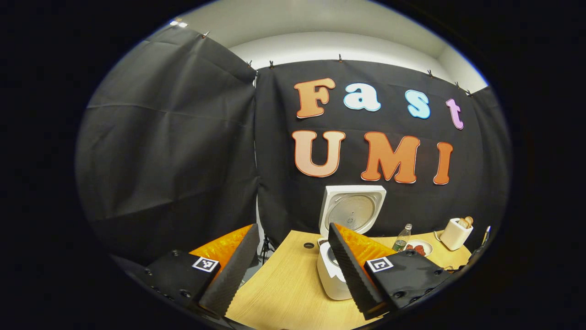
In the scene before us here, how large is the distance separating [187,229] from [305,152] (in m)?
0.82

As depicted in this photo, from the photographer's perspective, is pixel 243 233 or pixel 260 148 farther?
pixel 260 148

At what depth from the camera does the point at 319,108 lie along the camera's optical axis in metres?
0.85

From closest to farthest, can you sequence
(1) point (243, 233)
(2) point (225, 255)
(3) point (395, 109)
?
(2) point (225, 255) → (1) point (243, 233) → (3) point (395, 109)

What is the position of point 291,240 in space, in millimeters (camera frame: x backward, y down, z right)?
(-741, 483, -9)

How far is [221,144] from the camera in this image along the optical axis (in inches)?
28.09

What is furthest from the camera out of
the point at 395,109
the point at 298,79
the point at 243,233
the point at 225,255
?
the point at 298,79

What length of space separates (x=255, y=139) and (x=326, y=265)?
0.95 m

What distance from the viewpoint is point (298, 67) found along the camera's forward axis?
0.88 meters

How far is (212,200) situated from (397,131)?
111.8cm

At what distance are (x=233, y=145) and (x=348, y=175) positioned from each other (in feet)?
2.32

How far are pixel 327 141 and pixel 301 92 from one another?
43.5cm

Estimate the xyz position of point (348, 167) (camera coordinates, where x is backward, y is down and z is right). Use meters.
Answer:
(-0.811, 0.009, 0.322)

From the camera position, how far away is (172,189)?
43.6cm

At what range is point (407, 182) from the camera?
67.6 centimetres

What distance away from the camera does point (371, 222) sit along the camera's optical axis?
0.48 m

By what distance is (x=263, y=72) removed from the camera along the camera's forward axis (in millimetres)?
976

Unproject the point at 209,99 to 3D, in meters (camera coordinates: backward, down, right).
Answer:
(-0.596, -0.390, -0.432)

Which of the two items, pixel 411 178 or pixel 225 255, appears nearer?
pixel 225 255

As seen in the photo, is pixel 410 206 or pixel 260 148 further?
pixel 260 148

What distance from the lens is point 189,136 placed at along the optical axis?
0.52 m

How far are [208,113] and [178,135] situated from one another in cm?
22.4

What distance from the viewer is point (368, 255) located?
0.07 m
